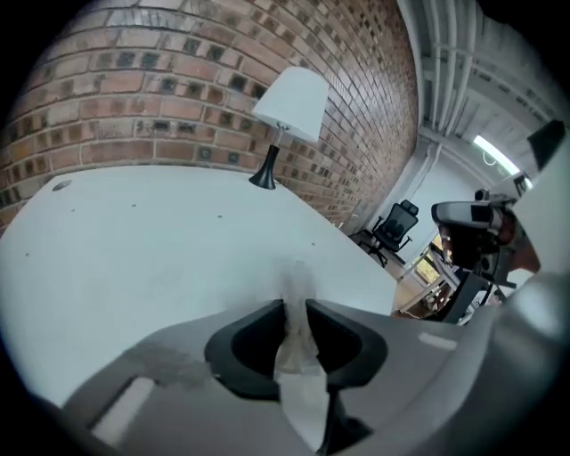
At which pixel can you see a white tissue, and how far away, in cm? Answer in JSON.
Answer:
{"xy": [299, 343], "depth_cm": 9.4}

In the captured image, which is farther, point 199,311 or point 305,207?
point 305,207

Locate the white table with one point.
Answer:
[134, 240]

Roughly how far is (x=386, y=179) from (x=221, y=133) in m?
2.22

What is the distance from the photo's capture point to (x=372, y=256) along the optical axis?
216.3 centimetres

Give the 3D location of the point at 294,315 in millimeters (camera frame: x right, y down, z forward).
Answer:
(4, 69, 102)

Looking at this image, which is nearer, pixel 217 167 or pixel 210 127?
pixel 210 127

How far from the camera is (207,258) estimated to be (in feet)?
0.49

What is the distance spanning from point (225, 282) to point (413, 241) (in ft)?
11.63

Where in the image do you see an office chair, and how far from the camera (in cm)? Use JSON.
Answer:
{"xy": [393, 227], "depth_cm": 200.0}

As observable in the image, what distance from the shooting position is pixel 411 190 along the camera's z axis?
2.15 meters

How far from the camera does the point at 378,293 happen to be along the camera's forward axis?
225 mm

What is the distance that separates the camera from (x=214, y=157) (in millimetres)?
381

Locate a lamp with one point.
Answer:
(290, 106)

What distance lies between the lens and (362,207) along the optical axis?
1787 millimetres

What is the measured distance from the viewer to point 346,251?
0.31 metres

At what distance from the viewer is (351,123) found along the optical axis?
2.053 feet

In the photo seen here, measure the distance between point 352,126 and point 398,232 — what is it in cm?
207.2

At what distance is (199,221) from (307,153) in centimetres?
61.3

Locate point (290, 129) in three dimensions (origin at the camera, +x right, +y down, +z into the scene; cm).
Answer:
(0.5, -30.7, 34.1)

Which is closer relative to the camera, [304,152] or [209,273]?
[209,273]
